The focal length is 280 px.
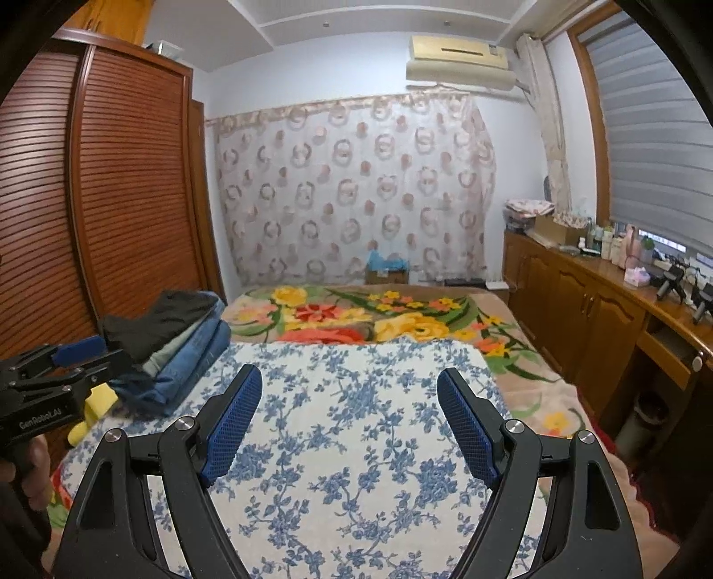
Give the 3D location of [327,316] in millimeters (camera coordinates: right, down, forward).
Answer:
(-99, 101, 1298)

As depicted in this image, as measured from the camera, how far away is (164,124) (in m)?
0.894

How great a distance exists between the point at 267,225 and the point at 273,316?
115.7 centimetres

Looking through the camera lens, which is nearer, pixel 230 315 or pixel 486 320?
pixel 486 320

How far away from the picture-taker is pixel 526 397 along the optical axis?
0.641 meters

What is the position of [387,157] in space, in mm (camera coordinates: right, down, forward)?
(293, -1049, 1903)

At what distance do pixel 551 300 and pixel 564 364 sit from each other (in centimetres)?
40.9

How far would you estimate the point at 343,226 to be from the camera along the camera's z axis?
2.138 meters

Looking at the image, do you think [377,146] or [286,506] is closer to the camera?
[286,506]

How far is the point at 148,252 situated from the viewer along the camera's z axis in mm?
930

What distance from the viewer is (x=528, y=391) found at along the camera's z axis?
2.170 ft

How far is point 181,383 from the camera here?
0.377 m

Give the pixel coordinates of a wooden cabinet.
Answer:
(593, 311)

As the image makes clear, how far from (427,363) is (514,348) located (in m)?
0.639

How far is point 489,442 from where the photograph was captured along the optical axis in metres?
0.065

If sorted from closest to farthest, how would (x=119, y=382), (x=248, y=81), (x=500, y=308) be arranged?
(x=119, y=382) < (x=500, y=308) < (x=248, y=81)

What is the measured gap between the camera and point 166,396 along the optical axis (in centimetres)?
34.7

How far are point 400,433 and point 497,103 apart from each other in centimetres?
244.6
